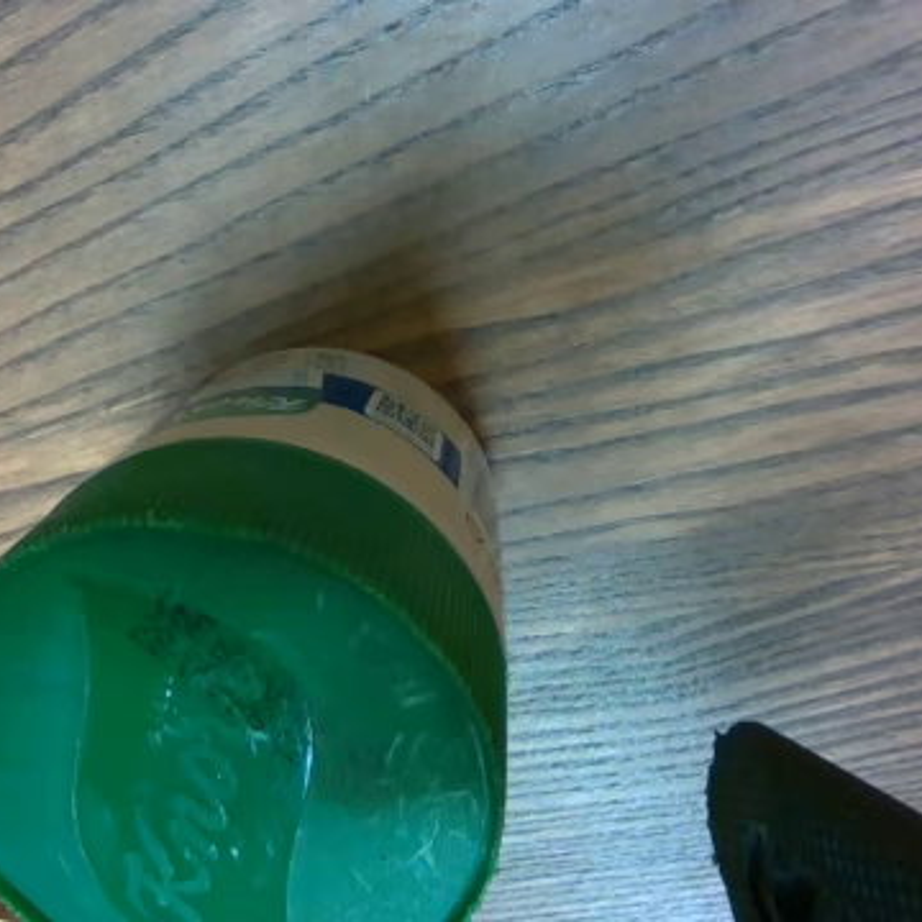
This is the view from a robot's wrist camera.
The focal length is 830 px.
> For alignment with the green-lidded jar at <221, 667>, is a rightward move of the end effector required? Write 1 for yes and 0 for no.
0
